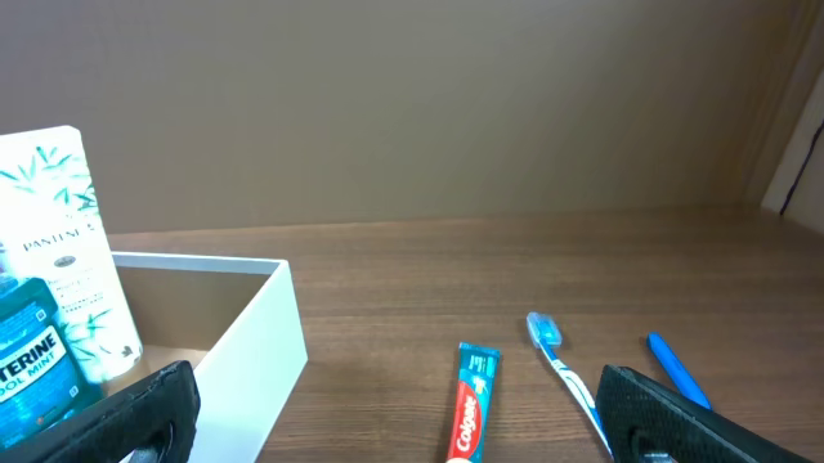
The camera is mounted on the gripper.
### Which side of the teal mouthwash bottle at (46, 392) would I tap, left or right as seen in the image, to move it closer to the toothpaste tube? Answer in JSON.
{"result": "left"}

### Imagine showing someone this image flipped left-to-right; which object would they see farther right, the teal mouthwash bottle at (46, 392) or the toothpaste tube? Answer in JSON.
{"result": "the teal mouthwash bottle"}

